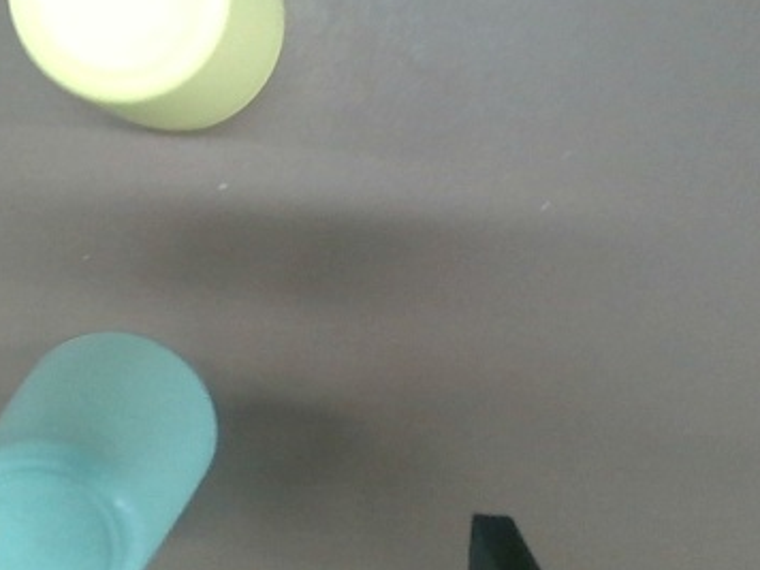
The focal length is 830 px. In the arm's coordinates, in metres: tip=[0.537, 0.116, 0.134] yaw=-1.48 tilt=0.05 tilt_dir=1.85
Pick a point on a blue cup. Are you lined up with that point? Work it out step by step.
Blue cup: pixel (92, 464)
Going straight down, the gripper lands at: (273, 351)
Gap right in the picture ~ -0.045 m
Gap up in the picture ~ -0.010 m
Picture right, in the arm's axes = (cos(yaw), sin(yaw)) = (cos(-1.48), sin(-1.48)) = (0.091, -0.996)
Picture up, in the arm's axes = (-sin(yaw), cos(yaw)) = (0.996, 0.091)
Move = gap right * picture right + gap up * picture up = -0.045 * (0.091, -0.996) + (-0.010) * (0.996, 0.091) = (-0.014, 0.044) m
Goal = tip + move = (0.537, 0.116) + (-0.014, 0.044) = (0.523, 0.160) m
Length of the move = sqrt((-0.014)**2 + 0.044**2) = 0.046 m
Lined up (within 0.02 m)? 0.046 >= 0.02, so no
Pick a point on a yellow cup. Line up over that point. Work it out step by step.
Yellow cup: pixel (144, 1)
Going straight down, the gripper lands at: (273, 351)
Gap right in the picture ~ -0.026 m
Gap up in the picture ~ 0.112 m
Picture right, in the arm's axes = (cos(yaw), sin(yaw)) = (cos(-1.48), sin(-1.48)) = (0.091, -0.996)
Picture up, in the arm's axes = (-sin(yaw), cos(yaw)) = (0.996, 0.091)
Move = gap right * picture right + gap up * picture up = -0.026 * (0.091, -0.996) + 0.112 * (0.996, 0.091) = (0.109, 0.036) m
Goal = tip + move = (0.537, 0.116) + (0.109, 0.036) = (0.646, 0.152) m
Length of the move = sqrt(0.109**2 + 0.036**2) = 0.115 m
Lined up before the move (within 0.02 m)? 0.115 >= 0.02, so no
